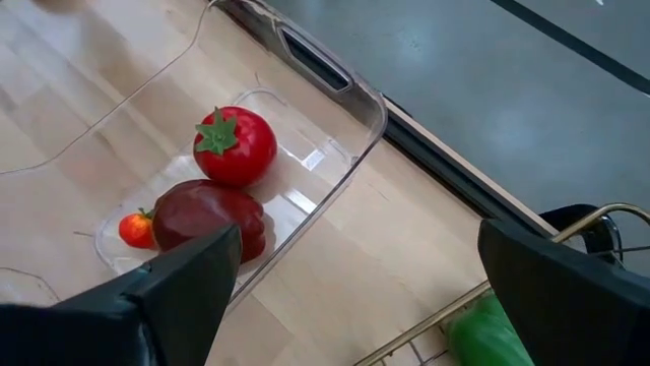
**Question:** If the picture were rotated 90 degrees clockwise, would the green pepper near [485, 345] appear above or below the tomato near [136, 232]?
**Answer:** Below

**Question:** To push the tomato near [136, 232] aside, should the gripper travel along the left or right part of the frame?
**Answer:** Left

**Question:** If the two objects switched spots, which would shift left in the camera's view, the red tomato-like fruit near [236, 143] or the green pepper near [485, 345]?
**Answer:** The green pepper

